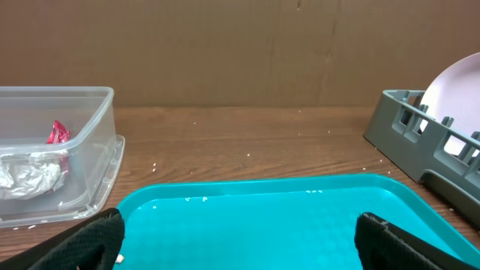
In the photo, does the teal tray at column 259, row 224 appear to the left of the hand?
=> No.
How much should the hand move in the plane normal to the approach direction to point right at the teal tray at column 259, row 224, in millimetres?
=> The gripper should go 23 millimetres right and 161 millimetres down.
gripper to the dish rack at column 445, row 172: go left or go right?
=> Right for the dish rack at column 445, row 172.
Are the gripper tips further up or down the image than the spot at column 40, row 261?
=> The gripper tips are further up in the image.
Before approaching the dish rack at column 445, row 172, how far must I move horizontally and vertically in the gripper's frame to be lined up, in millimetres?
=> In gripper coordinates, pointing the fingers straight at the dish rack at column 445, row 172 calls for a shift of 310 millimetres right and 137 millimetres down.
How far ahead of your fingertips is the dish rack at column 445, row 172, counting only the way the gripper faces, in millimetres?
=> 233 millimetres forward.
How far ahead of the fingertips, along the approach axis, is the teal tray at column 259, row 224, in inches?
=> Roughly 6.1 inches ahead of the tips.
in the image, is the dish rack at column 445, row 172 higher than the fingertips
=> Yes.
